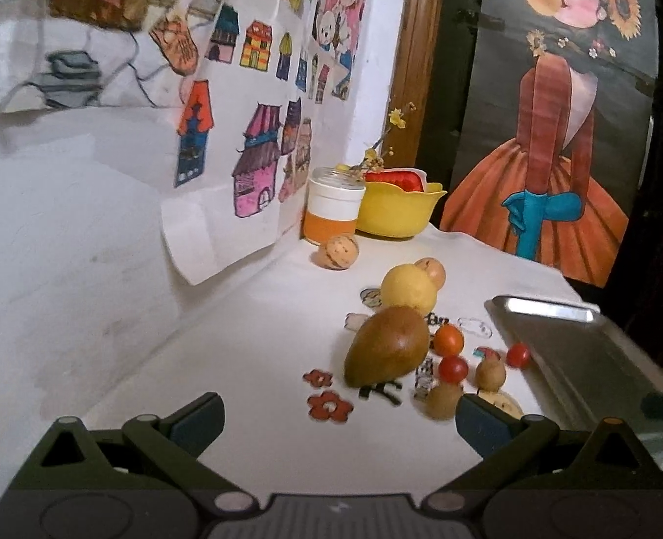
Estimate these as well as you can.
Q1. Given 600 mm, is the brown mango near (387,353) nearer the camera than that?
A. Yes B. No
A1. A

Q2. Tell me the distance from the viewpoint to the yellow bowl near (398,208).
A. 575 mm B. 351 mm C. 214 mm
A2. A

Q3. How much more depth does the walnut near (338,251) have than the yellow round fruit near (409,289)?
A. 101 mm B. 47 mm
A3. A

Q4. State how much farther from the camera the orange-and-white jar near (334,211) is than the empty metal tray near (582,356).
A. 181 mm B. 393 mm
A4. A

